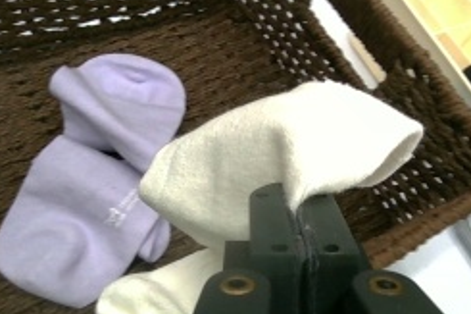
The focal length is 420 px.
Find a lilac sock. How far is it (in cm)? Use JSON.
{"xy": [120, 93], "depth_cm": 30.3}
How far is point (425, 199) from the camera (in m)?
0.28
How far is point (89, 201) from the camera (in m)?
0.26
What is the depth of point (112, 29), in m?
0.33
